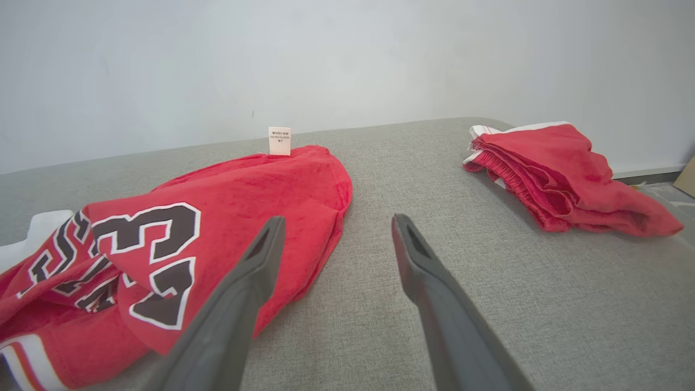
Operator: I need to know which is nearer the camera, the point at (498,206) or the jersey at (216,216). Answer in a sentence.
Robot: For the point at (498,206) versus the jersey at (216,216), closer to the camera is the jersey at (216,216).
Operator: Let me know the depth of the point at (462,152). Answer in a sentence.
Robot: Measured from the camera, the point at (462,152) is 34.8 cm away.
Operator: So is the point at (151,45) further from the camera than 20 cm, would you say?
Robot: yep
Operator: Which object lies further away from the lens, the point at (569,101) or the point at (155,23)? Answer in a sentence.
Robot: When the point at (569,101) and the point at (155,23) are compared by camera distance, the farther is the point at (569,101).
